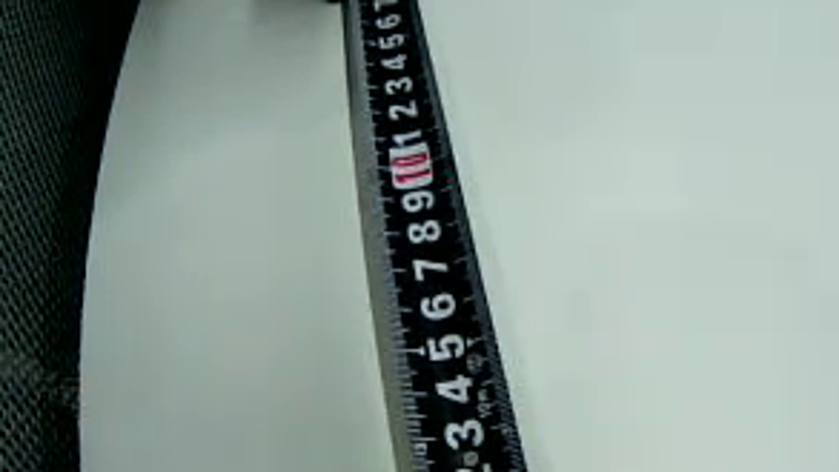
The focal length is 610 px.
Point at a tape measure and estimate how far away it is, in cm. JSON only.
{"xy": [462, 461], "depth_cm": 12.2}
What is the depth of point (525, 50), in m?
0.19
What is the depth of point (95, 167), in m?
0.20
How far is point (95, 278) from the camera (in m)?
0.16
